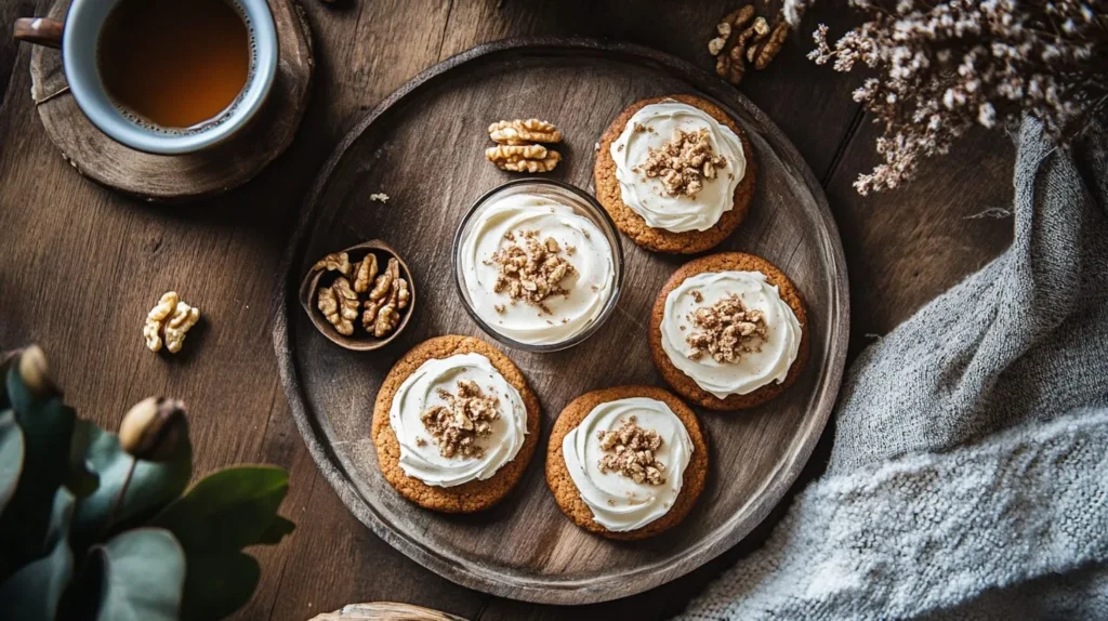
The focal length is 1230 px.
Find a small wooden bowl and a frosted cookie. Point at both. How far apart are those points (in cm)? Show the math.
Small wooden bowl: pixel (356, 338), depth ≈ 54.6 cm
Frosted cookie: pixel (454, 425), depth ≈ 53.0 cm
Offset in the image plane ≈ 5.9 cm
Depth offset = 54.6 - 53.0 = 1.6 cm
Total distance = √(offset in the image plane² + depth offset²) = √(5.9² + 1.6²) = 6.1 cm
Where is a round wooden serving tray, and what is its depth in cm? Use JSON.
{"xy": [424, 225], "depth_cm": 55.7}
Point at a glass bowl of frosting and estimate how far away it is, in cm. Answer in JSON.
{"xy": [538, 264], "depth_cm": 53.2}
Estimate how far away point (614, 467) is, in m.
0.536
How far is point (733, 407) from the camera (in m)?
0.554
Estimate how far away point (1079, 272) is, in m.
0.531
